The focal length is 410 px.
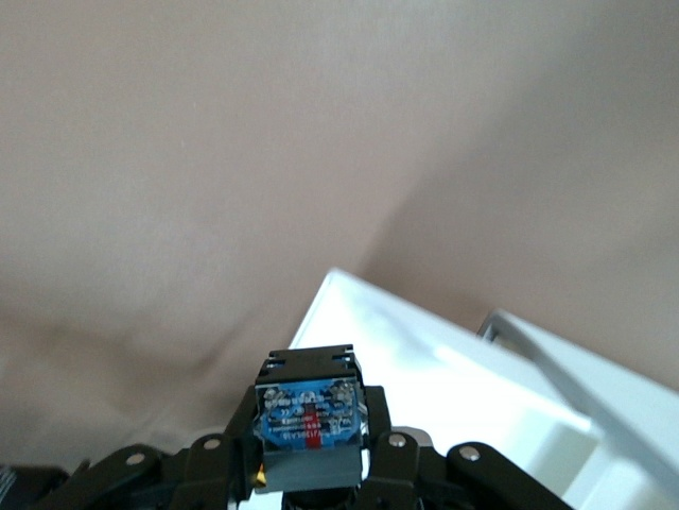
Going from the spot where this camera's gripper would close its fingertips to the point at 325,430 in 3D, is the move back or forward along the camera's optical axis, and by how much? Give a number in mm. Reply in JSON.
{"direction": "back", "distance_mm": 41}

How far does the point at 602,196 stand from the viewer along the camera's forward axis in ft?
1.020

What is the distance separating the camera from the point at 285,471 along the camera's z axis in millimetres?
123

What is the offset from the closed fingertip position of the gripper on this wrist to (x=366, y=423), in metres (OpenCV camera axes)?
(0.019, -0.006, -0.032)

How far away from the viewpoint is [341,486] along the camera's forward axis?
12.4 centimetres

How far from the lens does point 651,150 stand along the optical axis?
303 mm

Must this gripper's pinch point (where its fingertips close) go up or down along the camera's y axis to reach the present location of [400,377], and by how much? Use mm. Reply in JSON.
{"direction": "down", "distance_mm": 38}

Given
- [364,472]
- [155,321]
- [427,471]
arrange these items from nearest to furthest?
[427,471] < [364,472] < [155,321]

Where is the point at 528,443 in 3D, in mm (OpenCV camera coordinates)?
(153, 153, 333)

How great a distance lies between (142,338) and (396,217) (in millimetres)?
228

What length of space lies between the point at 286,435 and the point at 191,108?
0.253 meters

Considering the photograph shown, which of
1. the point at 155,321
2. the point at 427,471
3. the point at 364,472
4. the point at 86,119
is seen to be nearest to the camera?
the point at 427,471

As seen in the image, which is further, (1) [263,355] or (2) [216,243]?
(1) [263,355]

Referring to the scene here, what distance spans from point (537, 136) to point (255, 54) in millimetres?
213

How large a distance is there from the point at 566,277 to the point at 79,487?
1.098 feet

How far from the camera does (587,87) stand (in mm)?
293

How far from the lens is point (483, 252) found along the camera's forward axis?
1.053ft

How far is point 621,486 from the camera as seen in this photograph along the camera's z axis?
0.217 m

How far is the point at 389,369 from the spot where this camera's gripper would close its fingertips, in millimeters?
176

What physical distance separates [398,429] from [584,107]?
0.281 meters

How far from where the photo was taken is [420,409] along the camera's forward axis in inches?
13.14

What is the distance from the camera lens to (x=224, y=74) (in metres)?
0.291

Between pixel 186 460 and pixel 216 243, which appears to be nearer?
pixel 186 460

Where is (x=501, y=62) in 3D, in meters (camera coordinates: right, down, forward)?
(0.113, -0.138, 0.289)

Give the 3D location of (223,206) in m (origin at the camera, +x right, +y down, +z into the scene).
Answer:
(-0.090, -0.038, 0.312)

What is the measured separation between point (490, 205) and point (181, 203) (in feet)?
0.771

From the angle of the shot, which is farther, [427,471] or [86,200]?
[86,200]
